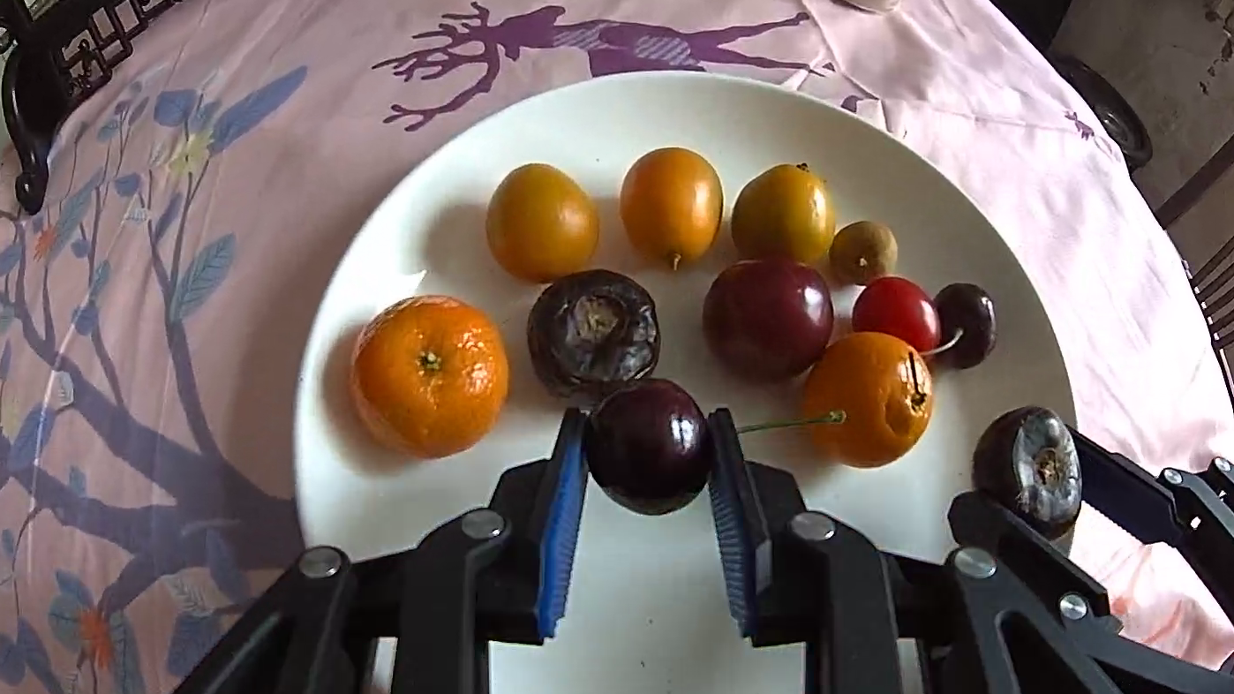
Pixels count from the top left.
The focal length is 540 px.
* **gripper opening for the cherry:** 2.7 cm
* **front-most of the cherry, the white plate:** the cherry
